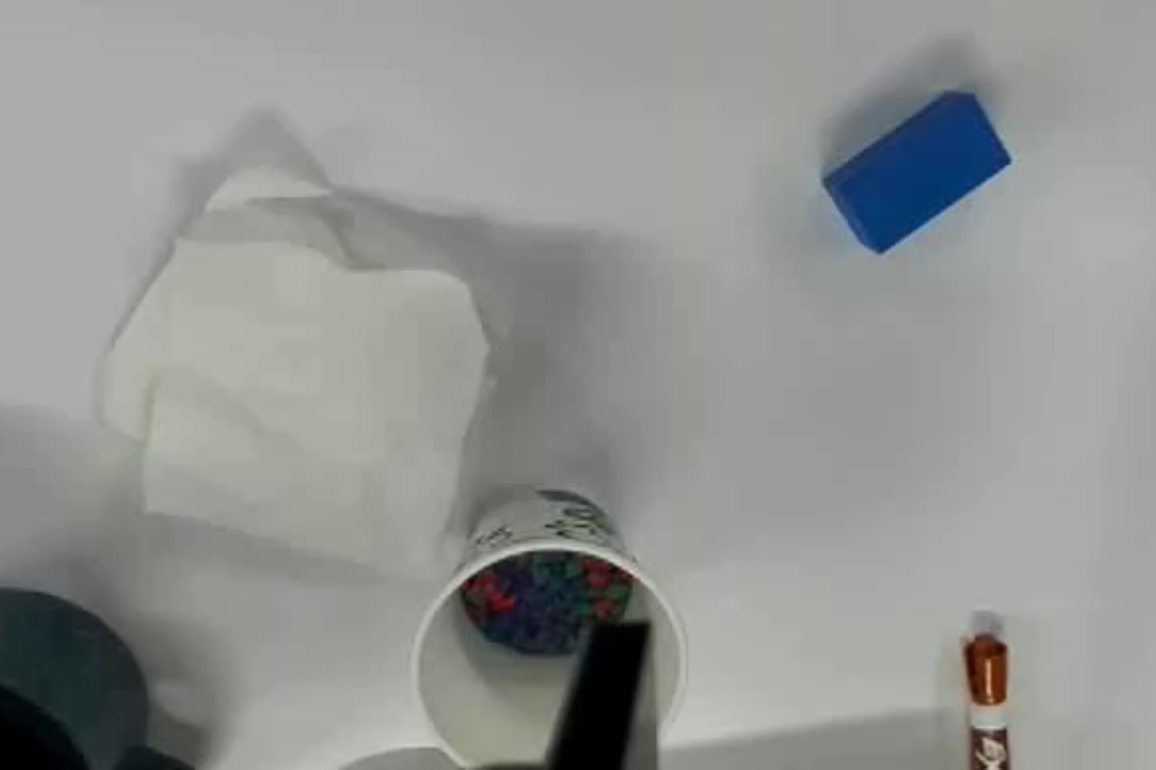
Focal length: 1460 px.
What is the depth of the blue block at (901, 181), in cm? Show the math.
Physical size ≈ 6.3 cm
Edges: (847, 219), (987, 122)
Size in the image = sqrt((987 - 847)^2 + (219 - 122)^2) = 170 px
Depth = focal length * physical size / size in the image = 1460 * 6.3 / 170 = 54.1 cm
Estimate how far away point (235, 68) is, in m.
0.513
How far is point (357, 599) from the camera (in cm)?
57.8
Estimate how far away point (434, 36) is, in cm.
52.2
